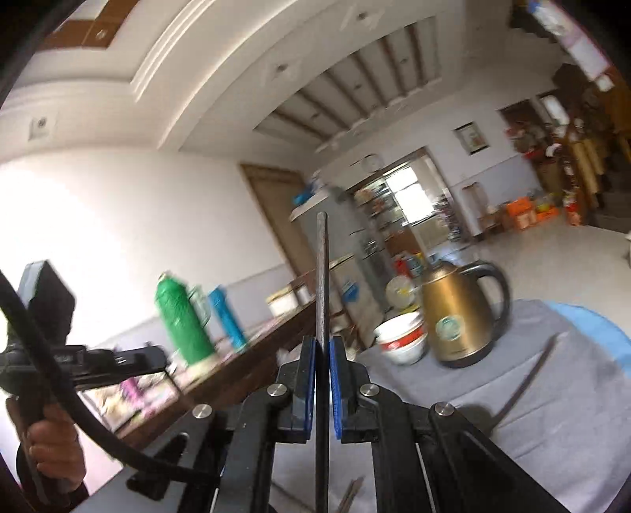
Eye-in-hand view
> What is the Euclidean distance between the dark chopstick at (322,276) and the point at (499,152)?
~4.95 meters
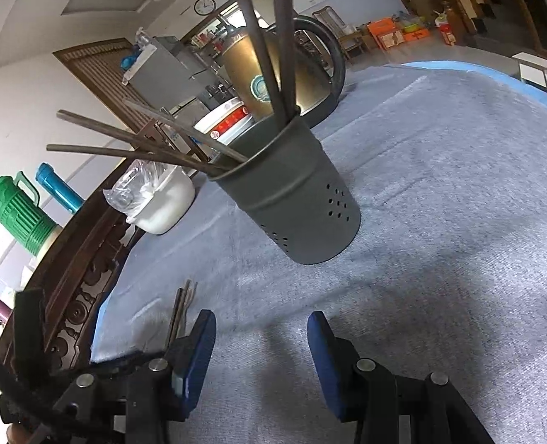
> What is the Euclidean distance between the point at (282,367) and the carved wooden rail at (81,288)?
~0.57 meters
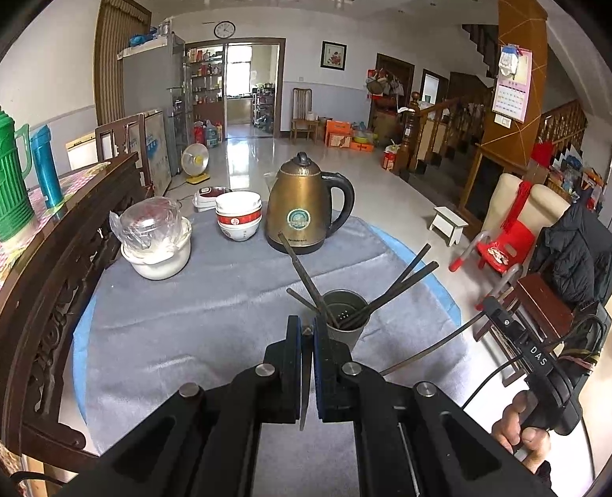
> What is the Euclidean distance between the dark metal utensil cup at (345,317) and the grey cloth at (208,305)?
~0.27 meters
